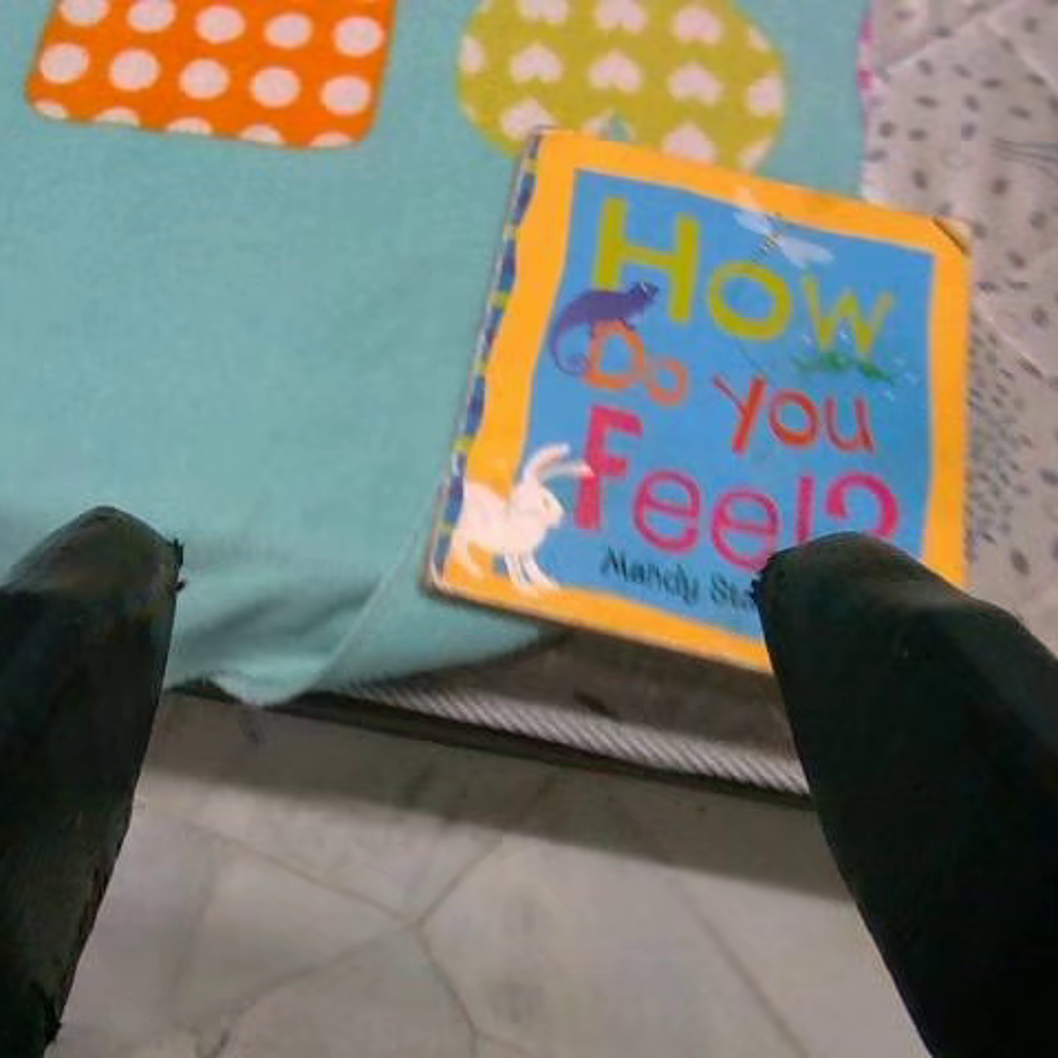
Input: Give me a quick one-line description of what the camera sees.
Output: A children's book with a blue and yellow cover lies at the edge of a teal patterned cloth above a pale floor, with two dark gripper fingers in the foreground.
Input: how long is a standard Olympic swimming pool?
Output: An Olympic swimming pool is 50 meters long.
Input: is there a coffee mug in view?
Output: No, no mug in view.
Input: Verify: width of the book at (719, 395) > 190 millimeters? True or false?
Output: false
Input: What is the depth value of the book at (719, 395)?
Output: About 264 millimeters.
